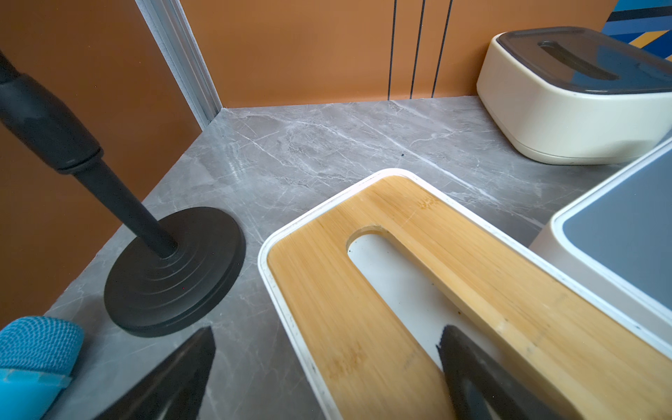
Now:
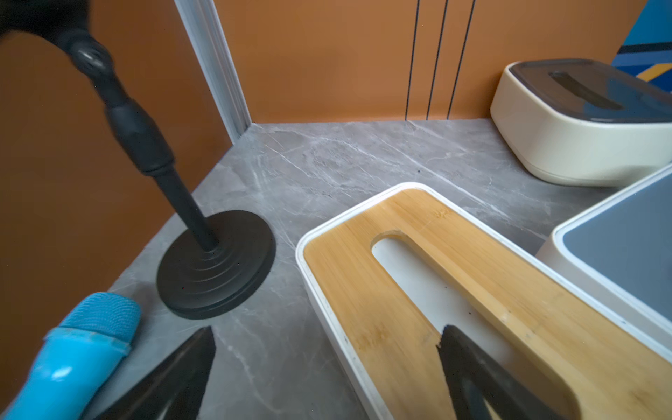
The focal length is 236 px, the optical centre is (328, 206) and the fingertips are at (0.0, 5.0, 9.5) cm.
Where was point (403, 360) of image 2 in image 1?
[382, 389]
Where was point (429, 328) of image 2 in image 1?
[414, 346]
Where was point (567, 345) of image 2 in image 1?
[575, 359]
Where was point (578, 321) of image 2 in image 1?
[585, 328]
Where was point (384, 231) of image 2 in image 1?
[362, 227]
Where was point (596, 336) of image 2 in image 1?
[608, 346]
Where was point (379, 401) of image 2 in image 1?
out of view
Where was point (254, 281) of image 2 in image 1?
[219, 288]
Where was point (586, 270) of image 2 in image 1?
[588, 262]
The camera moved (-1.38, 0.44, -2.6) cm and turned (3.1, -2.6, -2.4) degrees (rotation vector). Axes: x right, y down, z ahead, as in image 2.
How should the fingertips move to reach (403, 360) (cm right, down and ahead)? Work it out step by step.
Same point in image 1: (382, 389)
Lens distortion: small
Corrected for the turn = (382, 389) rotated by (-3.1, 2.6, 2.4) degrees = (388, 415)
Disparity in y = 415 - 360 = 55 px
Pixels from centre = 415 - 206 = 209 px
Depth = (focal length · move down - pixels from centre · move ahead) / disparity = (236 · 0.44 - 209 · (-2.6)) / 55 = (103.84 - (-543.4)) / 55 = 647.24 / 55 = 11.8 cm
Right of the camera ≈ 3.7 cm
Down from the camera ≈ 7.2 cm
Offset = (right, down, depth) - fingertips = (3.7, 7.2, 11.8) - (0.0, 5.0, 9.5) = (3.7, 2.2, 2.3) cm
Is that point where the fingertips would close? no
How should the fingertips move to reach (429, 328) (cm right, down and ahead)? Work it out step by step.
Same point in image 1: (414, 346)
Lens distortion: small
Corrected for the turn = (414, 346) rotated by (-3.1, 2.6, 2.4) degrees = (423, 371)
Disparity in y = 371 - 328 = 43 px
Pixels from centre = 371 - 206 = 165 px
Depth = (focal length · move down - pixels from centre · move ahead) / disparity = (236 · 0.44 - 165 · (-2.6)) / 43 = (103.84 - (-429)) / 43 = 532.84 / 43 = 12.4 cm
Right of the camera ≈ 5.3 cm
Down from the camera ≈ 6.0 cm
Offset = (right, down, depth) - fingertips = (5.3, 6.0, 12.4) - (0.0, 5.0, 9.5) = (5.3, 1.0, 2.9) cm
Is that point where the fingertips would close? no
